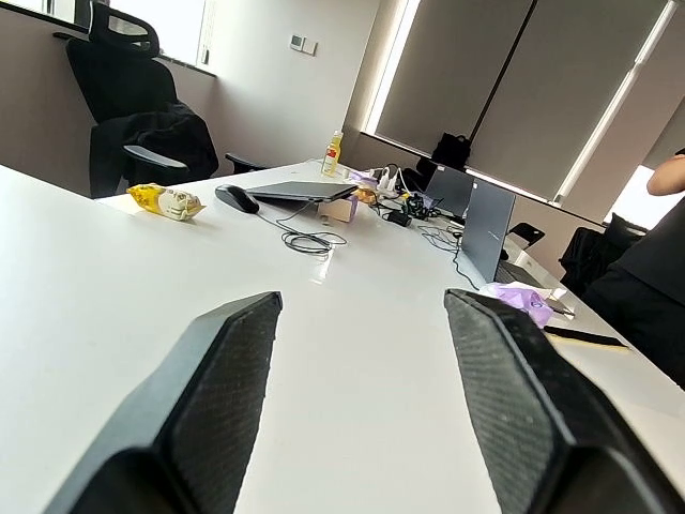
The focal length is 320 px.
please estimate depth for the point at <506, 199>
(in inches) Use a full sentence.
The camera's distance to the point at <506, 199> comes out to 30.1 inches.
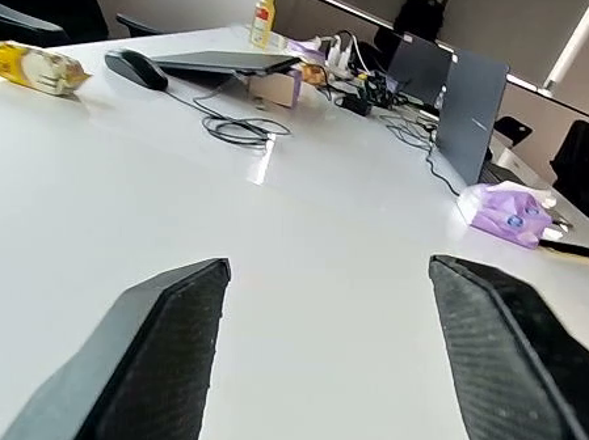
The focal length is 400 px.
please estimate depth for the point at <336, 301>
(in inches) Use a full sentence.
The camera's distance to the point at <336, 301> comes out to 13.3 inches.
